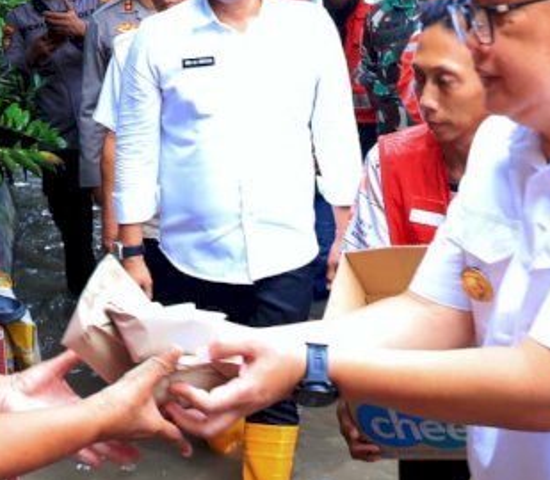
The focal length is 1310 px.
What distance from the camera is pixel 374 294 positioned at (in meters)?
3.03

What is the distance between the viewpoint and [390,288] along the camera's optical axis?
119 inches

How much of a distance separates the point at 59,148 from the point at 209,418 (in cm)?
540

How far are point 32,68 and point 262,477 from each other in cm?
353

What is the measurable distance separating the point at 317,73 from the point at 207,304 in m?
0.95

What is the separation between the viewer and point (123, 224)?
492cm

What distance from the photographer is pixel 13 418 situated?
4.83ft

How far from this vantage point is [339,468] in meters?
5.18

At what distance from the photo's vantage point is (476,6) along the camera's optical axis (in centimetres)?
190

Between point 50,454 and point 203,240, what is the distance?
3372 millimetres

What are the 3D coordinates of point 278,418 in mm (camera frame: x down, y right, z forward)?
(655, 14, 4763)

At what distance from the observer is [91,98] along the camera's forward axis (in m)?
6.74

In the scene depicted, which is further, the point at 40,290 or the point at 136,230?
the point at 40,290

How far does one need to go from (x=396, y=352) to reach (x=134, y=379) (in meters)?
0.39

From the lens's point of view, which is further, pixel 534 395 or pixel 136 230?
pixel 136 230

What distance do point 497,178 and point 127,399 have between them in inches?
29.1

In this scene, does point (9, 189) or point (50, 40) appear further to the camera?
point (9, 189)

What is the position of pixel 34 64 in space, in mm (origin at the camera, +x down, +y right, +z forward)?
(-988, -1361, 7462)

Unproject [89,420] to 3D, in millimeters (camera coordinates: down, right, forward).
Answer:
(220, -226, 1578)

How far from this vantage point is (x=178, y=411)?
2.12 m

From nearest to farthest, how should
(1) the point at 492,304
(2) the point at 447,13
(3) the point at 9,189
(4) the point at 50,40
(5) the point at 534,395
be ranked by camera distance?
(5) the point at 534,395, (1) the point at 492,304, (2) the point at 447,13, (4) the point at 50,40, (3) the point at 9,189

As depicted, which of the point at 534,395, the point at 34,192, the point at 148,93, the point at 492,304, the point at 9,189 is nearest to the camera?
the point at 534,395

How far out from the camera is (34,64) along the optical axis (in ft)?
24.5
